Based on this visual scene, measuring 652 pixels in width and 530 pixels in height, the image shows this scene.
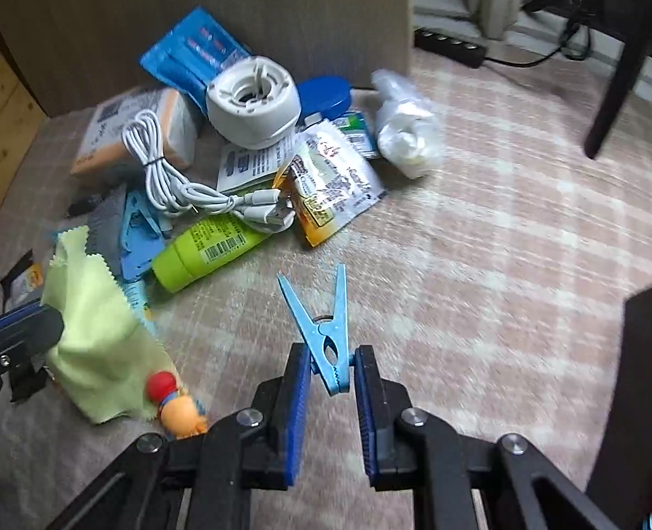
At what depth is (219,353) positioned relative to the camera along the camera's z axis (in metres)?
0.19

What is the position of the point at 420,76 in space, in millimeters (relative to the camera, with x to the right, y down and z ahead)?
(78, -157, 239)

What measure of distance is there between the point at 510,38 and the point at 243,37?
0.26 m

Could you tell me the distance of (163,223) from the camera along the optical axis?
0.22 metres

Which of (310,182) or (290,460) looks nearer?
(290,460)

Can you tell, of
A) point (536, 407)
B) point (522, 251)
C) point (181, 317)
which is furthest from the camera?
point (181, 317)

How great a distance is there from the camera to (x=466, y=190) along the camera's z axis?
0.20 metres

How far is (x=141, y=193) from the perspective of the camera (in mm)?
220

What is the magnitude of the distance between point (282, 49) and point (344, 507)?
33.3cm

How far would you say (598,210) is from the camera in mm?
174

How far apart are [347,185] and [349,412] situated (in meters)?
0.13

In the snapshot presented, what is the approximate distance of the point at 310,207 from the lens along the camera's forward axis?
0.19 metres

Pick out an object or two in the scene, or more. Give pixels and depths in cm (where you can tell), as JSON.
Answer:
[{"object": "white cable", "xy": [179, 182]}, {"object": "black container", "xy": [651, 339]}, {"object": "green tube", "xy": [206, 253], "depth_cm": 19.5}, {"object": "blue clothespin", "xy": [326, 334], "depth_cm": 11.9}, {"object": "small orange toy", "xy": [179, 407], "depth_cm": 16.5}, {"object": "white round case", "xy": [252, 103]}]

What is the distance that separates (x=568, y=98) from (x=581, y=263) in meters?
0.16

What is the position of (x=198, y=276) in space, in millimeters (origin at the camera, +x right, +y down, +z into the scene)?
(-80, 7, 200)

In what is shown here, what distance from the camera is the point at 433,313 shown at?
0.18m

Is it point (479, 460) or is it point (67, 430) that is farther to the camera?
point (67, 430)

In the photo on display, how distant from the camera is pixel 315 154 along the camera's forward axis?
19.8cm
